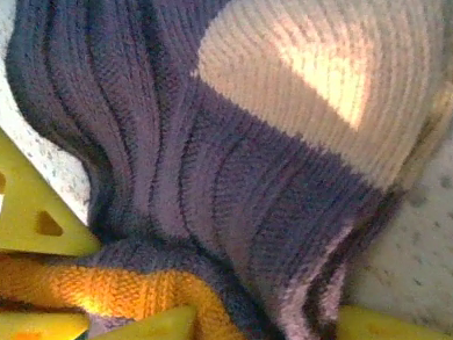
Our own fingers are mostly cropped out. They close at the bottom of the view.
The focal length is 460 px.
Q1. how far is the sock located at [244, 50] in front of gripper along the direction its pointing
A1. 1.3 cm

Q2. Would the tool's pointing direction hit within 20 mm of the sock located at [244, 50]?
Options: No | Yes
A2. No

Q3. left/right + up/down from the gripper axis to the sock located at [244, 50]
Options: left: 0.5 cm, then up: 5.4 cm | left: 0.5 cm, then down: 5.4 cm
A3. left: 0.5 cm, then up: 5.4 cm

